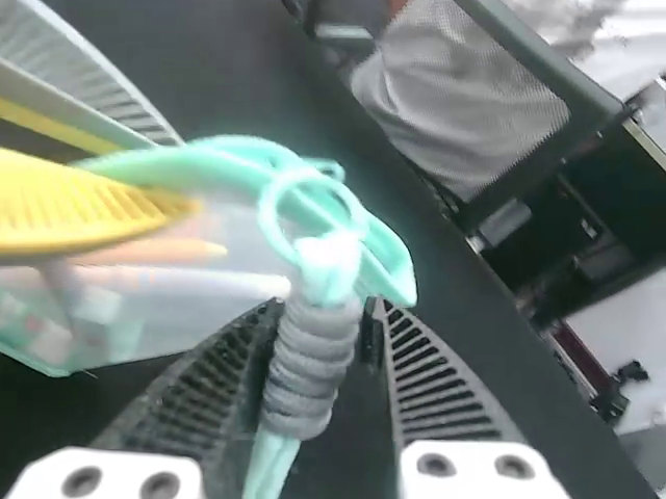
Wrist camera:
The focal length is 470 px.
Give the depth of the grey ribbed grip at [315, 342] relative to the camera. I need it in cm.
11.6 centimeters

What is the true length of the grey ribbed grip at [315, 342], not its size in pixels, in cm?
3.4 centimeters

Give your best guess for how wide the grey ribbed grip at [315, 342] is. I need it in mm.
19 millimeters

